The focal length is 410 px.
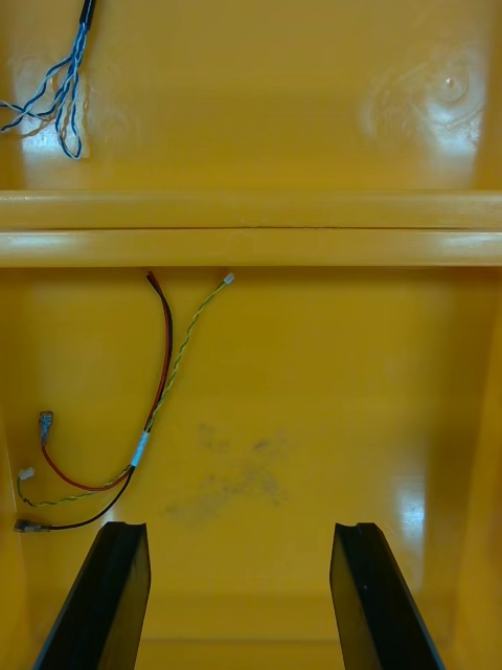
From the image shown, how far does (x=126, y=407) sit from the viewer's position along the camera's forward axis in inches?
9.97

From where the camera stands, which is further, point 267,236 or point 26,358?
point 26,358

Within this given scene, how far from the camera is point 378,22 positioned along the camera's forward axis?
205 millimetres

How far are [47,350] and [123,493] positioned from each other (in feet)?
0.341

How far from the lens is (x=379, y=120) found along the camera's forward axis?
21.6 centimetres

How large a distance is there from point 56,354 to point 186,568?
0.553 feet

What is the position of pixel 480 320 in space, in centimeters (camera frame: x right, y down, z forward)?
(14.0, -0.8, 24.1)

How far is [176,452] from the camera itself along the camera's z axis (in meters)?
0.260

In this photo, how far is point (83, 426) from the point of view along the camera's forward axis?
0.840ft

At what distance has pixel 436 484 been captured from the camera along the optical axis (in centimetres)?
26.5

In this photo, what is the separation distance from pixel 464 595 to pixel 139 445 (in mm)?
240

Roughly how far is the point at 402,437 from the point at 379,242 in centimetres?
14.3

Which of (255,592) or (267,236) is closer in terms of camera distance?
(267,236)

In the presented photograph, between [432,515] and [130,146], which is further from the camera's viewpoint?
[432,515]

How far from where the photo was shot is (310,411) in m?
0.253

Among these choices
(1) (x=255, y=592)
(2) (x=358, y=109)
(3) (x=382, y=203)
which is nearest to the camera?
(3) (x=382, y=203)

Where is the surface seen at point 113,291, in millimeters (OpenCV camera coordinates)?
(-74, -25, 237)

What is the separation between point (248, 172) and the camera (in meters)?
0.222

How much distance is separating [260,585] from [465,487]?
153mm

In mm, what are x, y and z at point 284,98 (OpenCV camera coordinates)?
(22, -123, 213)

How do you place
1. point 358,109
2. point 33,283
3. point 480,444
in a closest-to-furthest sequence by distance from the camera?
point 358,109
point 33,283
point 480,444

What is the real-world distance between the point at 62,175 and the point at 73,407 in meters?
0.135

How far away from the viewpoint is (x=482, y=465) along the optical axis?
256 mm
